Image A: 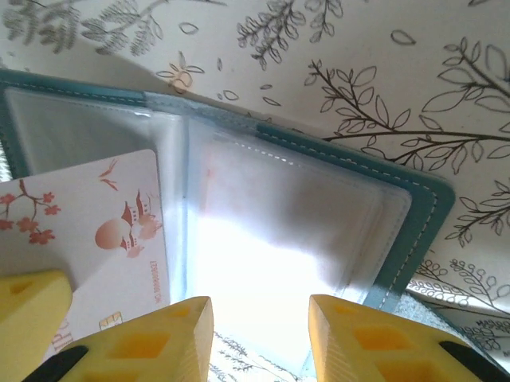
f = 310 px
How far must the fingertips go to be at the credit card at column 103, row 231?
roughly 5.8 cm
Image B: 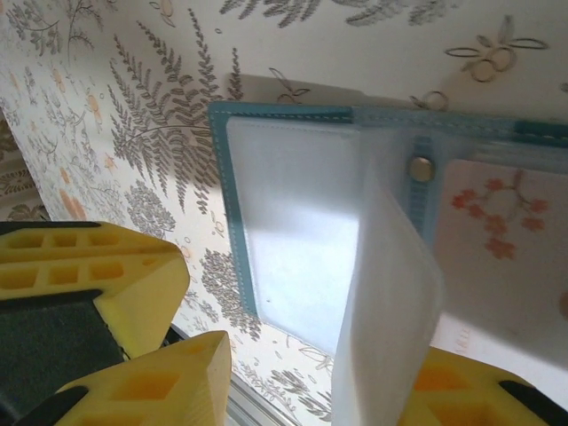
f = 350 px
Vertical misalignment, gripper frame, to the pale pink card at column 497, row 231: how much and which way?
3.1 cm up
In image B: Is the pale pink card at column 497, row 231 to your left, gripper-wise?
no
